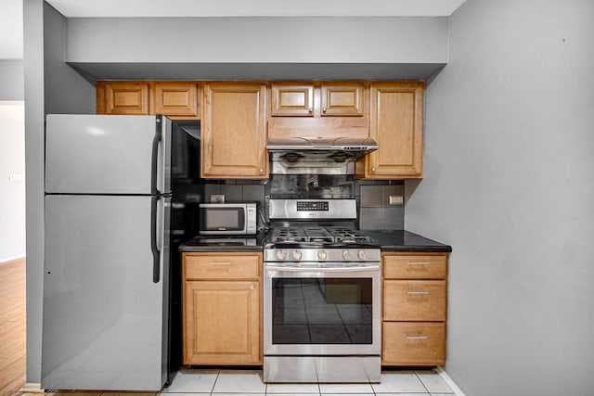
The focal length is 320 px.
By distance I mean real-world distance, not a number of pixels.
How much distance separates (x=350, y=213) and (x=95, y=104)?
2.21 m

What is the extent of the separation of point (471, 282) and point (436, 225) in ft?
1.75

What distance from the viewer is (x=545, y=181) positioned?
136cm

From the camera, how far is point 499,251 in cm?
166

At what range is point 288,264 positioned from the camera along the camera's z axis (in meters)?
2.13

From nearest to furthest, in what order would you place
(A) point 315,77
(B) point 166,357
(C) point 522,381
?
(C) point 522,381, (B) point 166,357, (A) point 315,77

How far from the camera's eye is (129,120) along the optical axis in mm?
1891

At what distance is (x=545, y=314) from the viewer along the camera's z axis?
1.35 meters

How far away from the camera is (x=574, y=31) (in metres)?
1.22

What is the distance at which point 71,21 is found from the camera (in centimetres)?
219

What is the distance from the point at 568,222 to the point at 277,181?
1.99 m

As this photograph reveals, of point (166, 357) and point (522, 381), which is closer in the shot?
point (522, 381)

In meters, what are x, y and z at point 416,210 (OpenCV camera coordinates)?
(0.99, 0.10, 2.69)

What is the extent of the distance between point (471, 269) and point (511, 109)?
0.92 meters

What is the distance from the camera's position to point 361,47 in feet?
7.20

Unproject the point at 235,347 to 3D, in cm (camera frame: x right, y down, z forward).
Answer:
(-42, 101, 219)

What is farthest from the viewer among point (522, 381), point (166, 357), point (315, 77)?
point (315, 77)

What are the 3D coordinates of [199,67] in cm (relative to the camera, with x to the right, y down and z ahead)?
(-69, -92, 227)

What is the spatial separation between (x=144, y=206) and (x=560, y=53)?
83.9 inches

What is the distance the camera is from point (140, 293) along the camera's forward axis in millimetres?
1945

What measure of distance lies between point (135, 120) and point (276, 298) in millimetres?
1403

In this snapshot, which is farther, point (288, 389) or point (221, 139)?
point (221, 139)
